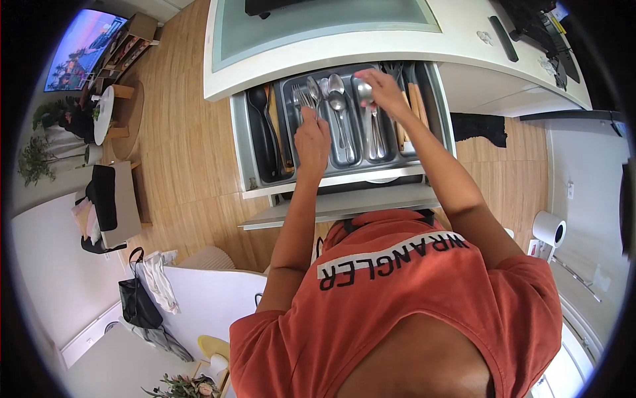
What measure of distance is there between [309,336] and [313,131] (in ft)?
1.016

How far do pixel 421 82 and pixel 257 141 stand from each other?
46.5 cm

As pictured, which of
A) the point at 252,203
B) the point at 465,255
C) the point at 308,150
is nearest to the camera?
the point at 465,255

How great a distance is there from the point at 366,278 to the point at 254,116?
18.97 inches

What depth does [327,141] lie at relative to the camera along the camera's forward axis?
35.9cm

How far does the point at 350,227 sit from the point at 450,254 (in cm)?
25.5

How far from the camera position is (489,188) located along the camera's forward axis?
1.100 metres

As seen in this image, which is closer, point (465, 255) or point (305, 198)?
point (465, 255)

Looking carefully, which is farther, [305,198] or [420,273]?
[305,198]

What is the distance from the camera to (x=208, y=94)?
37.4 centimetres

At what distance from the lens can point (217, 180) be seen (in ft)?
4.549

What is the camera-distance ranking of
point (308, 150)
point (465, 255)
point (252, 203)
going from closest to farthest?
point (465, 255) → point (308, 150) → point (252, 203)

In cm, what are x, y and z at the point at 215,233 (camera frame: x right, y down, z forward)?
(-86.8, 18.2, 146.2)

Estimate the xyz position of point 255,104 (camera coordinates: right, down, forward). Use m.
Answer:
(-0.184, -0.287, 0.475)

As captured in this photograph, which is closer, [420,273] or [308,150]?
[420,273]

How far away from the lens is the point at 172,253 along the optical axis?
772 mm

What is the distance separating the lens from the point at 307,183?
0.359 metres

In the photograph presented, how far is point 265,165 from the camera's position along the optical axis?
1.700ft

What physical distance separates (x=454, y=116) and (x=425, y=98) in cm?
89.3

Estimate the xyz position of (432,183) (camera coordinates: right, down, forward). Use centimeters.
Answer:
(19.3, -4.7, 32.3)

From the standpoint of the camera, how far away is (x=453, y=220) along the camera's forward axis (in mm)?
302

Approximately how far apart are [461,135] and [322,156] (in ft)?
4.038

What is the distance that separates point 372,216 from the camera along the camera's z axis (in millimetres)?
422
